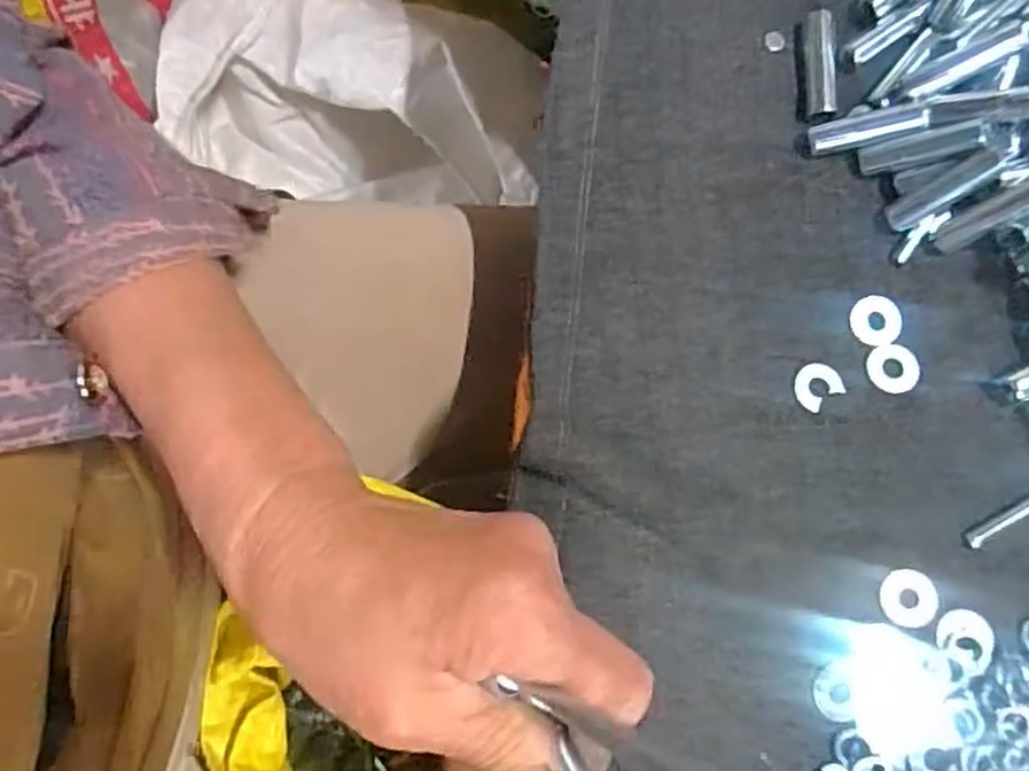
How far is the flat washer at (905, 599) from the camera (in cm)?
27.4
